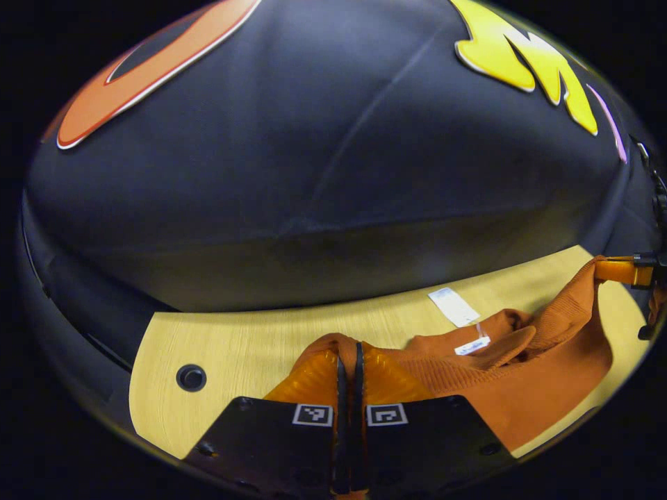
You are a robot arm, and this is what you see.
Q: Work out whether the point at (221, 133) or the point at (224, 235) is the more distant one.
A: the point at (224, 235)
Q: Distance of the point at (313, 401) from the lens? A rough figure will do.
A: 75 mm
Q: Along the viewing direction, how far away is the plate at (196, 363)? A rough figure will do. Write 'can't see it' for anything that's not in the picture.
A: can't see it
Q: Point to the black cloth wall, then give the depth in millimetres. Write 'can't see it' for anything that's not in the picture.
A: (328, 160), 163 mm
